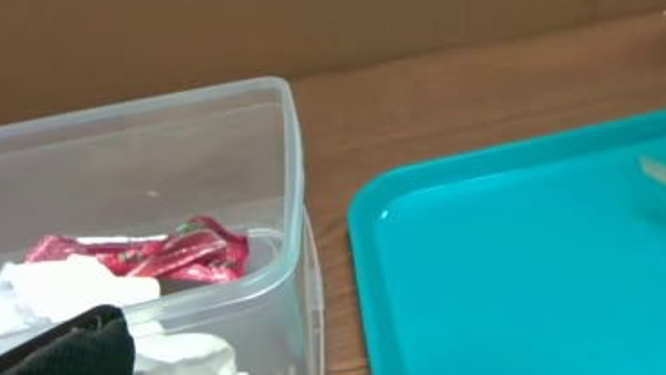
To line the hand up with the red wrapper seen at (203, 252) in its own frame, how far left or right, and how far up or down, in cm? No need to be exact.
You'd move 12 cm to the left and 13 cm down.
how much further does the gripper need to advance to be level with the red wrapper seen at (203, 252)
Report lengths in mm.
Estimated 195 mm.
